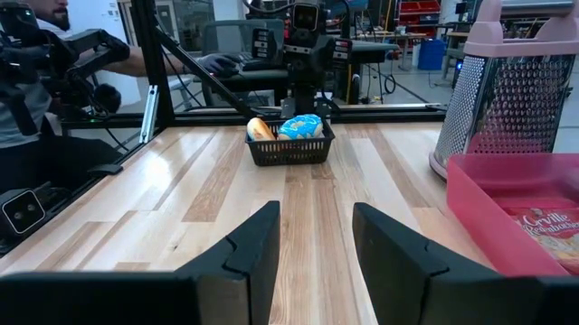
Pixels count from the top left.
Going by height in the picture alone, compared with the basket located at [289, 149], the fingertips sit lower.
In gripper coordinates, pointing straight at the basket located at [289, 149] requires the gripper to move down.
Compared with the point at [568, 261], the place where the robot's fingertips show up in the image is higher.
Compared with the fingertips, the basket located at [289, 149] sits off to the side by 1cm left.
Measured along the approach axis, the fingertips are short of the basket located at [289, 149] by 40cm.
